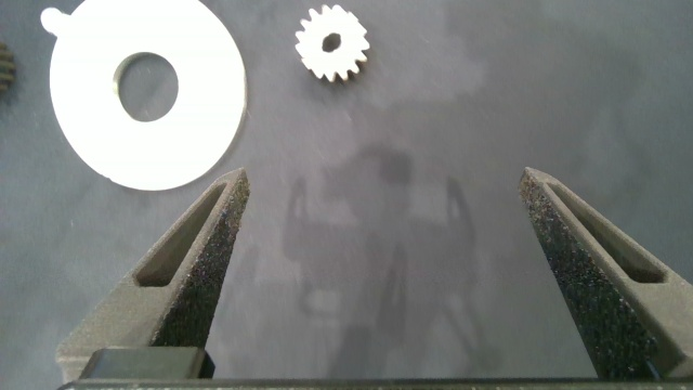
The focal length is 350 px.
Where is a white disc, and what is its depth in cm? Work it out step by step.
Location: (155, 155)
Edge pixels: (53, 104), (243, 79)
Apparent size = √((243 - 53)² + (104 - 79)²) = 192 px
True size ≈ 14.0 cm
Depth = focal length × true size / apparent size = 350 × 14.0 / 192 = 25.5 cm
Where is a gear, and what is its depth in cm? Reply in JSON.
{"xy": [332, 43], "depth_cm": 22.9}
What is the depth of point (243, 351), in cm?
26.4
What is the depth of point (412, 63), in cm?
23.7
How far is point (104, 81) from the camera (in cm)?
24.6
